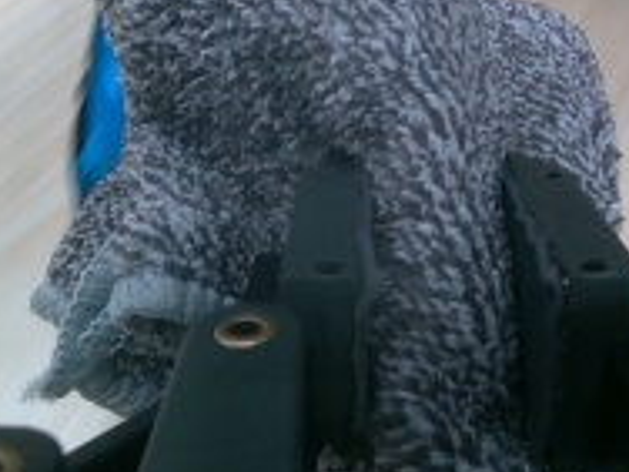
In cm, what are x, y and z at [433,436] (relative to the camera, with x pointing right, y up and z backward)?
(1.2, -2.0, -7.3)

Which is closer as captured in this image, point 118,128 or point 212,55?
point 212,55

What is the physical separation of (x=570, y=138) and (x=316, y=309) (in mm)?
45

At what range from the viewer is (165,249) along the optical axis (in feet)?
0.271

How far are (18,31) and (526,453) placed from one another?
0.201 metres

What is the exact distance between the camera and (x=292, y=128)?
0.082 metres

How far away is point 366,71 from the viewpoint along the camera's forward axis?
0.078 m

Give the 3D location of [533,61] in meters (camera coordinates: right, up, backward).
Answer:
(0.029, 0.023, -0.094)

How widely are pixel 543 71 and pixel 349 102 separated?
0.103ft

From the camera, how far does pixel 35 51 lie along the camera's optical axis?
0.219 m

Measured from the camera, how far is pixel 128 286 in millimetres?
83

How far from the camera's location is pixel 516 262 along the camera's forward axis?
7.6 cm

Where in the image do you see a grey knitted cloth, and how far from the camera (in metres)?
(356, 55), 0.078 metres

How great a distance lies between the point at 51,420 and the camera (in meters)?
0.179

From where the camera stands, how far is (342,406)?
0.070 m

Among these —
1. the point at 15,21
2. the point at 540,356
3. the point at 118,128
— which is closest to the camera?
the point at 540,356

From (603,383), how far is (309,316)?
29 mm
